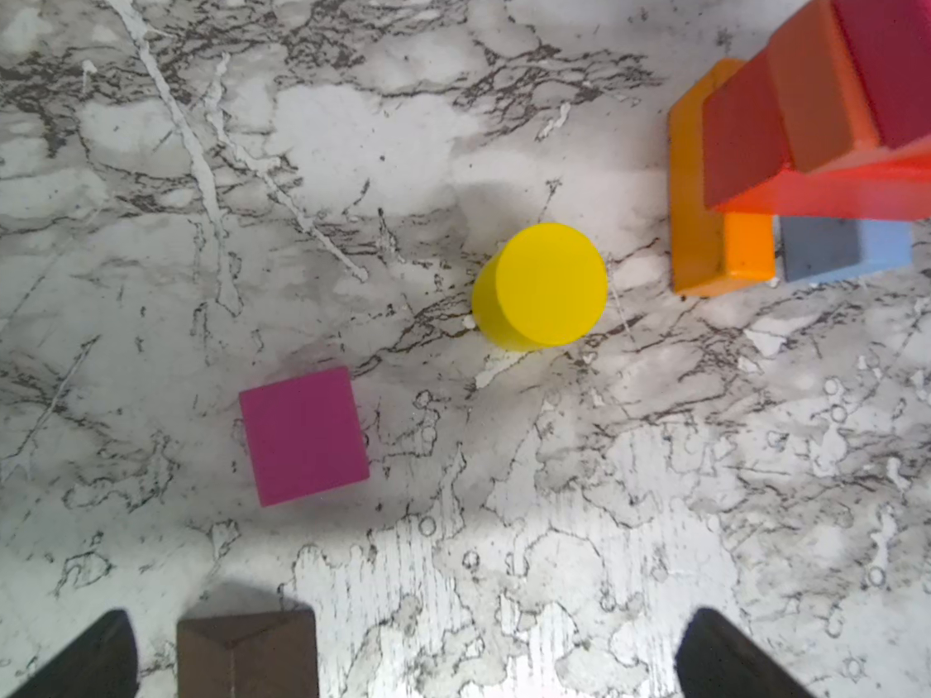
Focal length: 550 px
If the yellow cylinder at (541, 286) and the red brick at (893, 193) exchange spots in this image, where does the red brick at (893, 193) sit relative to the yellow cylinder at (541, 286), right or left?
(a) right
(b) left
(b) left
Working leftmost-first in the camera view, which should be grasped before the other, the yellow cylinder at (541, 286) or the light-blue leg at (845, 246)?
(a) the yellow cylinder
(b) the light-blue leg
(a) the yellow cylinder
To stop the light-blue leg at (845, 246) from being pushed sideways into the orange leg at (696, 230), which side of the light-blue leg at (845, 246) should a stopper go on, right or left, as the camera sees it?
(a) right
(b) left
(b) left
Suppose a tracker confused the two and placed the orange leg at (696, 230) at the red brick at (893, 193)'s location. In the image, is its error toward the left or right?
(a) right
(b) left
(a) right
